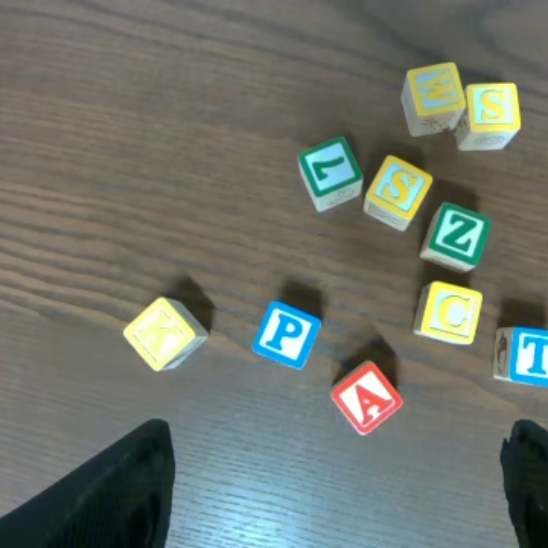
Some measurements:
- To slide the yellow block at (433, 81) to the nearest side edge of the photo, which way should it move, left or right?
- right
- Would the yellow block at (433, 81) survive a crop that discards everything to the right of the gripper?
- no
